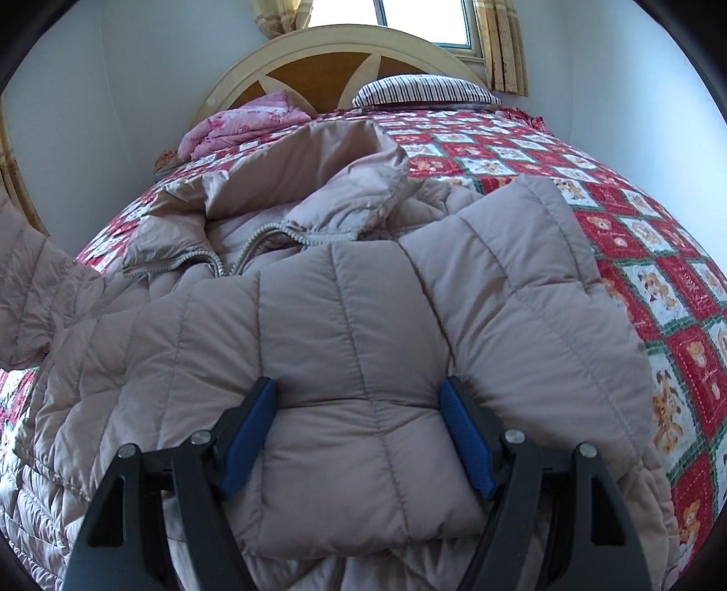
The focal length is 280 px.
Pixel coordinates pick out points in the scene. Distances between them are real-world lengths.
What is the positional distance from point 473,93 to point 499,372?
1264 millimetres

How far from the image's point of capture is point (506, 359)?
100mm

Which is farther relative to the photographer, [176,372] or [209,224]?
[209,224]

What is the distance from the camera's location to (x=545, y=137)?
528 millimetres

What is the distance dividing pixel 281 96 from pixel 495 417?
154.6 centimetres

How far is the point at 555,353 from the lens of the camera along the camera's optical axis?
90 millimetres

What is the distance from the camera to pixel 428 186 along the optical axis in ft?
0.727

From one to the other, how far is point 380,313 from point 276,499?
8.5cm

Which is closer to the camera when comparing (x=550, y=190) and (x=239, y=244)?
(x=550, y=190)

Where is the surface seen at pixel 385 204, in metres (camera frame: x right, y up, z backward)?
(0.019, 0.067, -0.169)

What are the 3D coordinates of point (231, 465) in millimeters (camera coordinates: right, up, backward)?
(-34, -43, -63)

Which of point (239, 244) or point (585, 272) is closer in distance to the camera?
point (585, 272)

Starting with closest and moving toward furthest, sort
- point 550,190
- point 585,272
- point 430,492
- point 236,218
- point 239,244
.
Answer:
1. point 430,492
2. point 585,272
3. point 550,190
4. point 239,244
5. point 236,218

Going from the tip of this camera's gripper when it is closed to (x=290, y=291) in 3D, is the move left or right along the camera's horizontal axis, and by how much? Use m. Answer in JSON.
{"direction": "left", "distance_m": 0.032}

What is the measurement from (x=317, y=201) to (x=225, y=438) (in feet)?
0.559

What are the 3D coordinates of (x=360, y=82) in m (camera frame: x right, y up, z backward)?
(0.023, 1.179, -1.099)

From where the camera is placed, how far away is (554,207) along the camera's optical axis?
4.77 inches

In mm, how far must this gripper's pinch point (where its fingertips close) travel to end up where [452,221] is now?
106

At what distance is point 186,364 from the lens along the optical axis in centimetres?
11.3

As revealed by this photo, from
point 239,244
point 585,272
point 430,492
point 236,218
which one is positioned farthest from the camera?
point 236,218

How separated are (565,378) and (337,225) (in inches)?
5.82

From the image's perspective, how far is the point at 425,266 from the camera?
5.37 inches

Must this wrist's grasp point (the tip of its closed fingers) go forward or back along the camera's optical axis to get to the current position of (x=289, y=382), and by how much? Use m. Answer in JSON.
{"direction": "back", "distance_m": 0.021}

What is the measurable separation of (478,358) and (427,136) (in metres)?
0.548

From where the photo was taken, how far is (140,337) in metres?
0.123

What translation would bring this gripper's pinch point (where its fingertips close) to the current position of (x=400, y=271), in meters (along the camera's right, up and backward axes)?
(0.021, 0.055, -0.006)

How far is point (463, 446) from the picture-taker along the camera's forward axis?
7.9cm
